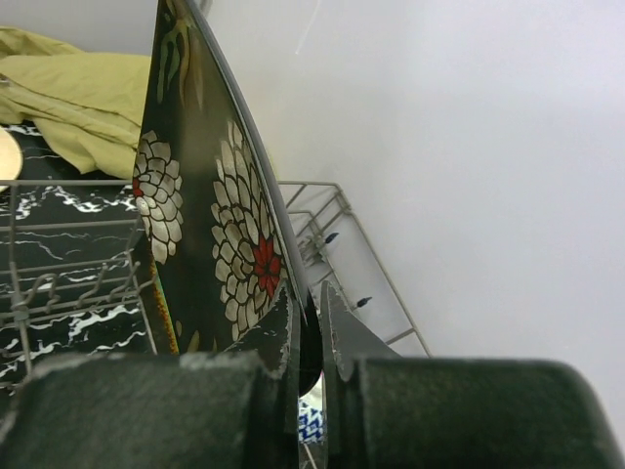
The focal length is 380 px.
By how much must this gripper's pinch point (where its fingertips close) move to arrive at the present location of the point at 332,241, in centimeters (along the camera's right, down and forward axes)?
(2.5, -1.5, 40.7)

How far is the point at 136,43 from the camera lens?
0.668 metres

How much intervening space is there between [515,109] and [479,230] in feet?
0.409

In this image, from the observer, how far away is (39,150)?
0.503m

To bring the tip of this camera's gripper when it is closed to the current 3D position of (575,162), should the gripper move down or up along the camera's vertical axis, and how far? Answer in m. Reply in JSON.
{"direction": "up", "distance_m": 0.088}

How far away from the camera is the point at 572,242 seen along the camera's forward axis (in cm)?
35.3

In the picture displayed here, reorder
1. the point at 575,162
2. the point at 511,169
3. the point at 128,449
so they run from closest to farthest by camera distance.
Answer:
1. the point at 128,449
2. the point at 575,162
3. the point at 511,169

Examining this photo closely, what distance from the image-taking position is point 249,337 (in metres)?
0.090

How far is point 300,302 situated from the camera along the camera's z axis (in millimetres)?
119

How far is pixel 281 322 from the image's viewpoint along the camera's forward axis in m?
0.100

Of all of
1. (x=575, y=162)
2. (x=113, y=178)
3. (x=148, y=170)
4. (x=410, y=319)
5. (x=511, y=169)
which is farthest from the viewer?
(x=113, y=178)

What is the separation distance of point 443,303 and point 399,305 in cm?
5.8

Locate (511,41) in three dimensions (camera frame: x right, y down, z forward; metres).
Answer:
(0.184, -0.186, 0.357)

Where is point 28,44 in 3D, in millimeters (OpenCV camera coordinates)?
(-421, -284, 554)

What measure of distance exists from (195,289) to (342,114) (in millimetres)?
343

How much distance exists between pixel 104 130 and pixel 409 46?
42.2cm

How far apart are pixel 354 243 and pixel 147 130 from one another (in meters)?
0.332

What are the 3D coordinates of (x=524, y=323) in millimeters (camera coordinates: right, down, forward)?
(217, 89, 396)

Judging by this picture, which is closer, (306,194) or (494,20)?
(494,20)

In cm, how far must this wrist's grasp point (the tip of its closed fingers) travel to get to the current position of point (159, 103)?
15.8

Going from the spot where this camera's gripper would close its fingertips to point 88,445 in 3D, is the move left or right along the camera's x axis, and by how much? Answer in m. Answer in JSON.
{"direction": "left", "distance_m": 0.016}

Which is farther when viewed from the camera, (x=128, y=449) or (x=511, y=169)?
(x=511, y=169)

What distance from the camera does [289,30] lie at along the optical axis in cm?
54.3

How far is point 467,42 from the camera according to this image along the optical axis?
0.383m

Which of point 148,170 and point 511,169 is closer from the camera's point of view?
point 148,170

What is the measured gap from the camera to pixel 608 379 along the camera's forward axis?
35.3cm

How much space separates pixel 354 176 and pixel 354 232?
0.076 meters
